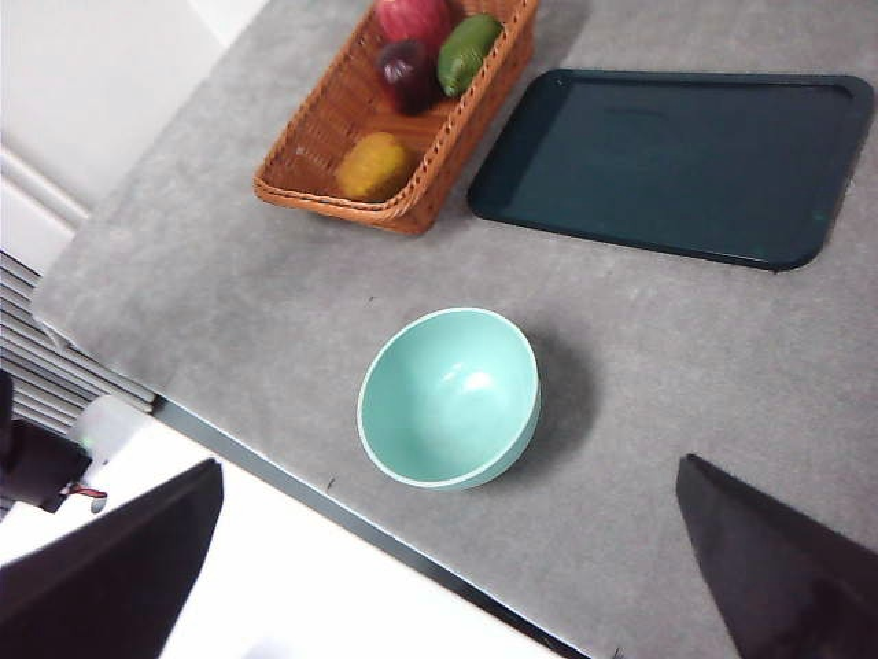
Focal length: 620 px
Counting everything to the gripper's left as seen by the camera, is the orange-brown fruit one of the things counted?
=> yes
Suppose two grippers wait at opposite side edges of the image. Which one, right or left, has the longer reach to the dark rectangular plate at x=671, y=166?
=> left
